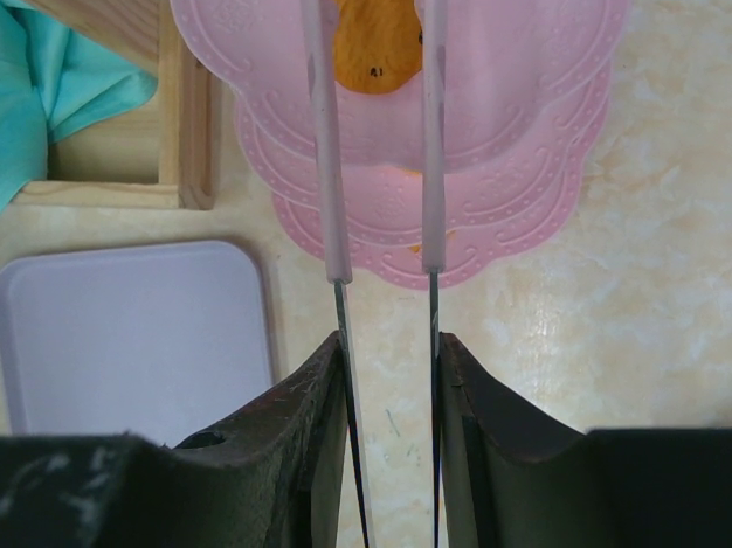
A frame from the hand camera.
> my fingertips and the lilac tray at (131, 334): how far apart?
33.8 cm
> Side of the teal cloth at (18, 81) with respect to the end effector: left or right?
left
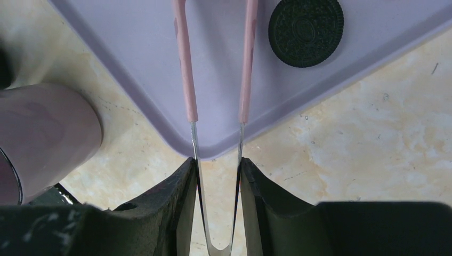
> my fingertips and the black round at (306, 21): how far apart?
10.2 cm
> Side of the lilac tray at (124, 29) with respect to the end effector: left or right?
left
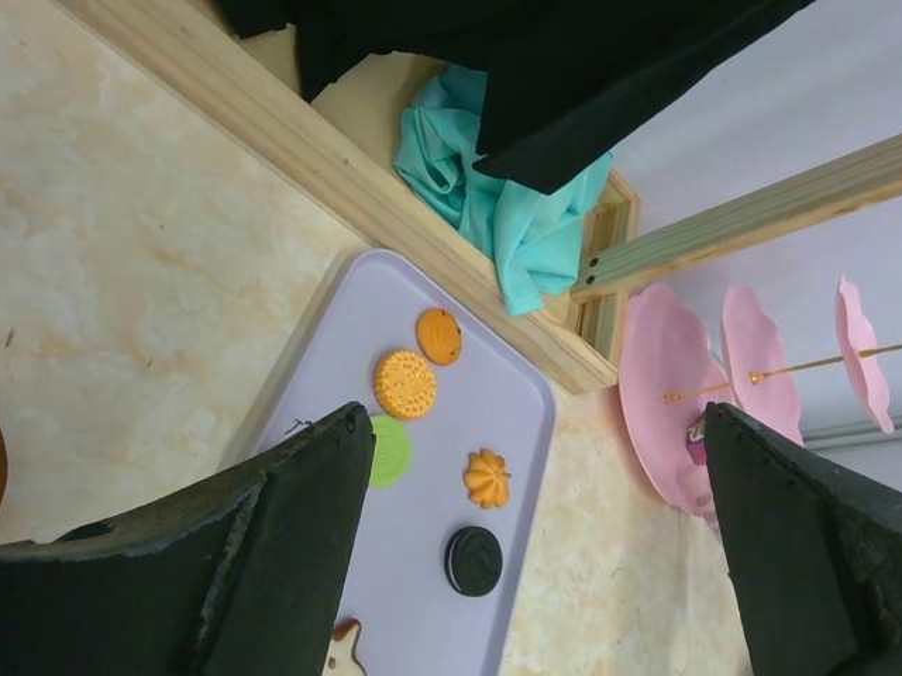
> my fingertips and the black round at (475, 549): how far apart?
30.5 cm
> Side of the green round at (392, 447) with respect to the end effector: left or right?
left
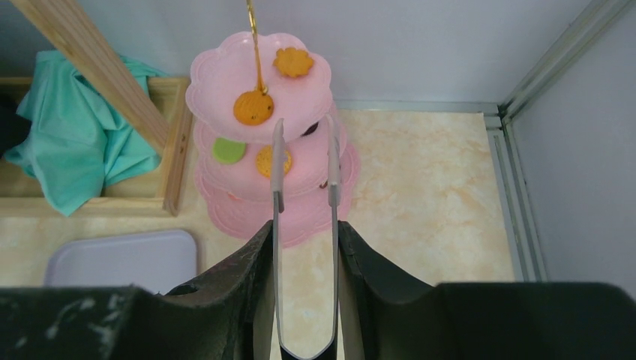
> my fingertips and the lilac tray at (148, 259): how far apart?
43.3 cm
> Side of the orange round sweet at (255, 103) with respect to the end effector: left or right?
left
